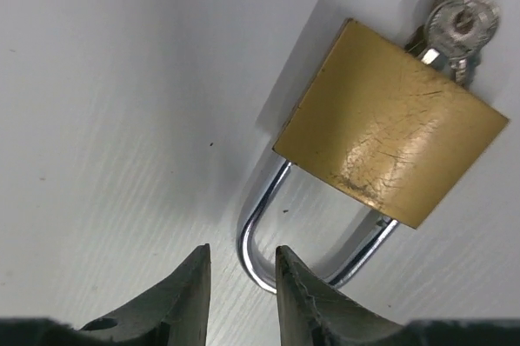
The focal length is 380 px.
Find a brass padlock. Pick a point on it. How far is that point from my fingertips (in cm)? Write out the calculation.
Where the fingertips would meet: pixel (241, 252), depth: about 15.0 cm
Brass padlock: pixel (390, 130), depth: about 12.6 cm
Forward = object depth - fingertip depth = 12.6 - 15.0 = -2.4 cm
Right of the fingertips: about 5.0 cm
Down from the fingertips: about -4.3 cm
Straight-line distance = sqrt(forward^2 + right^2 + down^2) = sqrt((-2.4)^2 + 5.0^2 + (-4.3)^2) = 7.0 cm
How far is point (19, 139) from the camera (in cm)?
15.7
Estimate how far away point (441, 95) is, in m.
0.12
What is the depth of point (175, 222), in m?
0.17
